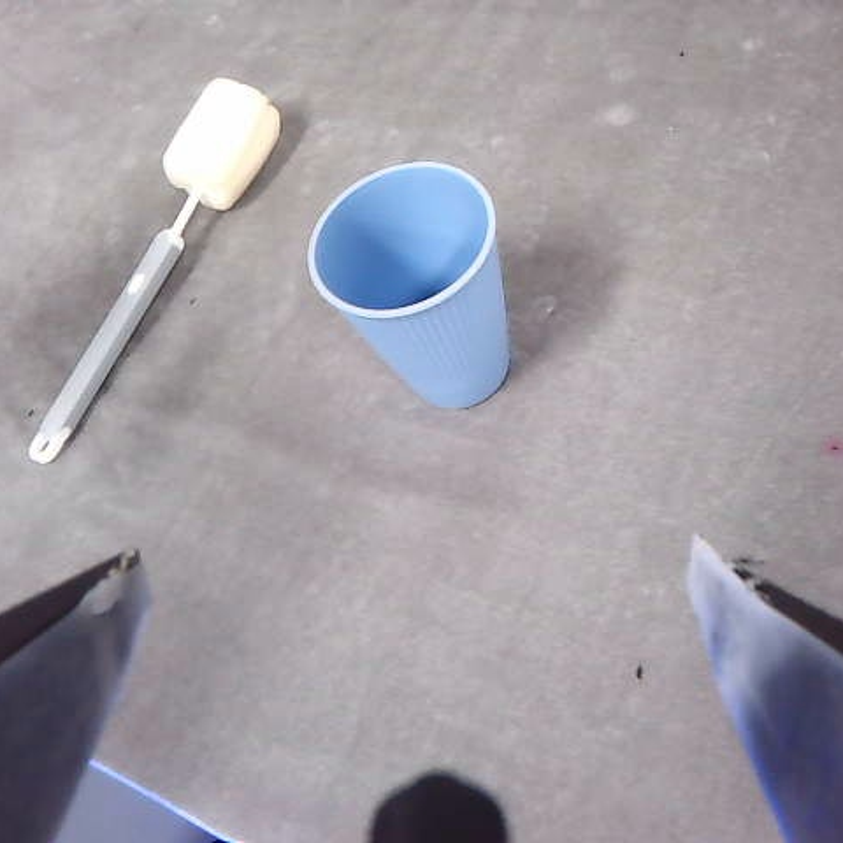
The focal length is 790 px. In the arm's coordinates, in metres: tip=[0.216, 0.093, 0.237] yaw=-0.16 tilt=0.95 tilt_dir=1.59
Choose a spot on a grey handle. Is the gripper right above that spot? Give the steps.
Grey handle: pixel (164, 250)
Where the gripper would land: (554, 775)
Offset right in the image ≈ -0.222 m
Offset up in the image ≈ 0.308 m
Image right, in the arm's axes = (cos(yaw), sin(yaw)) = (cos(-0.16), sin(-0.16)) = (0.987, -0.159)
Image up, in the arm's axes = (-sin(yaw), cos(yaw)) = (0.159, 0.987)
Move = offset right × image right + offset up × image up = -0.222 × (0.987, -0.159) + 0.308 × (0.159, 0.987) = (-0.170, 0.339) m
New position = tip + move = (0.216, 0.093) + (-0.170, 0.339) = (0.046, 0.432) m
Distance to move = √((-0.170)² + 0.339²) = 0.379 m
Lined up (within 0.02 m)? 0.379 ≥ 0.02, so no
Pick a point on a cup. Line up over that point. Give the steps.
Cup: pixel (403, 253)
Where the gripper would land: (554, 775)
Offset right in the image ≈ -0.051 m
Offset up in the image ≈ 0.226 m
Image right, in the arm's axes = (cos(yaw), sin(yaw)) = (cos(-0.16), sin(-0.16)) = (0.987, -0.159)
Image up, in the arm's axes = (-sin(yaw), cos(yaw)) = (0.159, 0.987)
Move = offset right × image right + offset up × image up = -0.051 × (0.987, -0.159) + 0.226 × (0.159, 0.987) = (-0.014, 0.231) m
New position = tip + move = (0.216, 0.093) + (-0.014, 0.231) = (0.202, 0.324) m
Distance to move = √((-0.014)² + 0.231²) = 0.231 m
Already lined up (within 0.02 m)? 0.231 ≥ 0.02, so no
